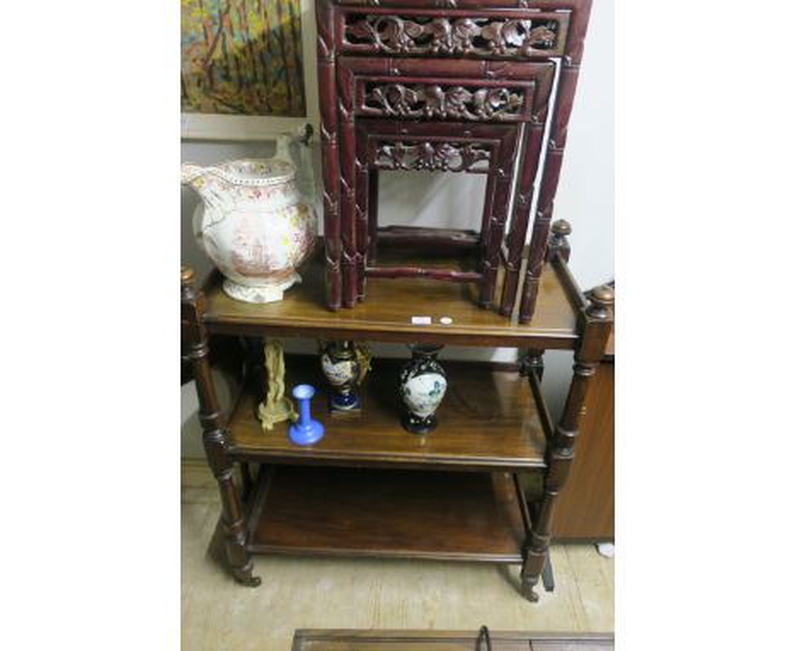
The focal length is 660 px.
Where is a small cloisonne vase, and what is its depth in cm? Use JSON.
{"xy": [423, 389], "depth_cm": 166.0}
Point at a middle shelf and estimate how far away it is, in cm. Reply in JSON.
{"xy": [378, 435], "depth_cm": 172.0}
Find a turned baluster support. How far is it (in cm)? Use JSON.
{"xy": [566, 432], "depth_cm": 161.9}
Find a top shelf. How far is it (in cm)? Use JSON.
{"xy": [401, 312], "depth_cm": 152.4}
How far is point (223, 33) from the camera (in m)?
1.608
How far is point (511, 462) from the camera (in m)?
1.677
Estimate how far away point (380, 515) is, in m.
1.950
